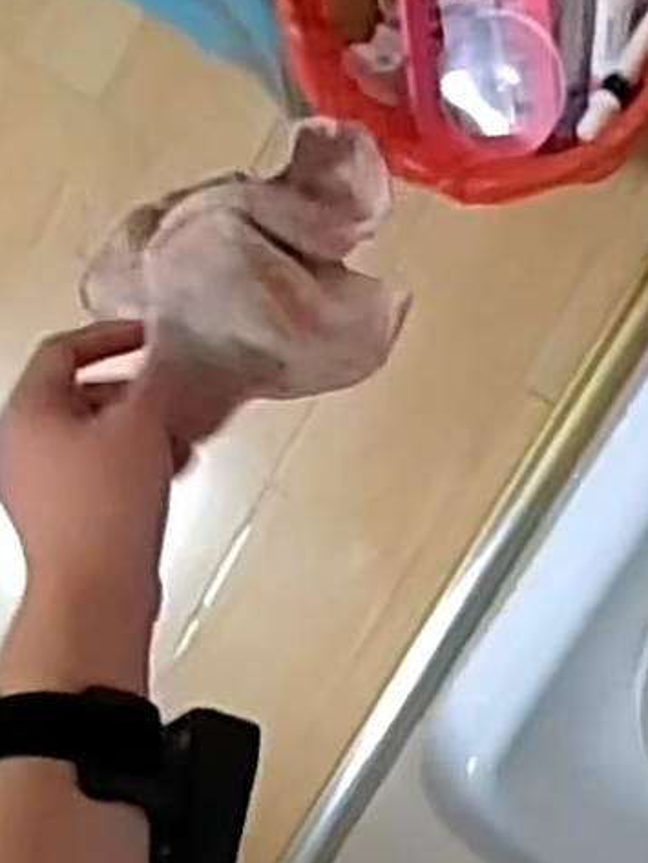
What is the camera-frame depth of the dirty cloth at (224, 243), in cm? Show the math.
Edges: (79, 297), (408, 297)
Real span parallel to the image plane ≈ 13.1 cm
Span in pixels = 408 - 79 = 329 px
Focal length ≈ 1380 px
Distance = focal length * real span / span in pixels = 1380 * 13.1 / 329 = 54.9 cm
